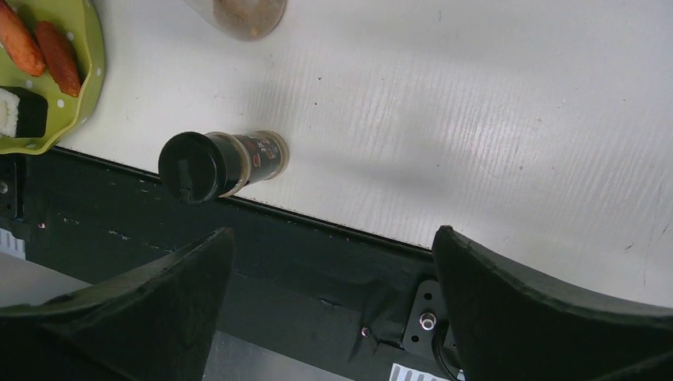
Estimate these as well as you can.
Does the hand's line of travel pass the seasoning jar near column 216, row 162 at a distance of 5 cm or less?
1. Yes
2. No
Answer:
2.
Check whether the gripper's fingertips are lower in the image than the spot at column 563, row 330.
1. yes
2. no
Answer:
2.
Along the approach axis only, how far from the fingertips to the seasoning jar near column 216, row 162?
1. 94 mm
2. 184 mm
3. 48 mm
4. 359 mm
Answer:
3.
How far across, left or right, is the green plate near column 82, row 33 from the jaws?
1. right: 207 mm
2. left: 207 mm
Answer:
2.
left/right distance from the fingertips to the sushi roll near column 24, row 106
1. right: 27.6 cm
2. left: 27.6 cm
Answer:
2.
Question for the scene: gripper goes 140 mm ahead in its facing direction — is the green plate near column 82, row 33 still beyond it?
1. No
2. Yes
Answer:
2.
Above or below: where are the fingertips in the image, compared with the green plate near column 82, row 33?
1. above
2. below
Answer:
2.
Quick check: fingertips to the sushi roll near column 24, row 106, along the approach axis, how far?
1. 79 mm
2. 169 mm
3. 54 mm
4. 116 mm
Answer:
2.
